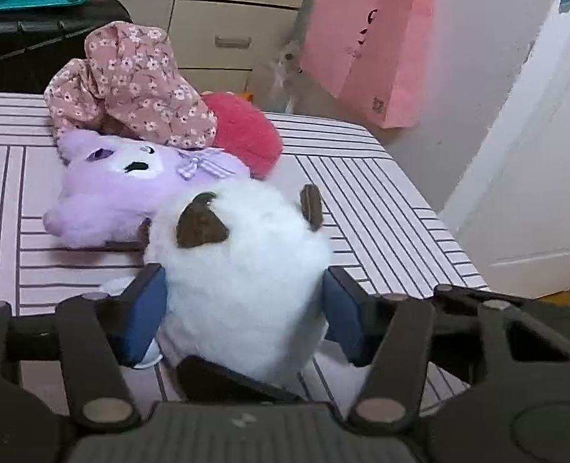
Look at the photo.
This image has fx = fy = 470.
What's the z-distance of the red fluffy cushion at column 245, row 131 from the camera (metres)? 0.261 metres
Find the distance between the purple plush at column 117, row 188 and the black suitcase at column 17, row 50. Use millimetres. 620 millimetres
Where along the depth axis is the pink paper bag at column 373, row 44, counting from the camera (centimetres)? 78.8 centimetres
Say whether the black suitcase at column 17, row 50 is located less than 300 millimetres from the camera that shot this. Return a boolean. False
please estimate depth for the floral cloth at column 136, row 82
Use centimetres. 21.0 centimetres
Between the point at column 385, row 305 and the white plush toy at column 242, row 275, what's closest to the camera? The point at column 385, row 305
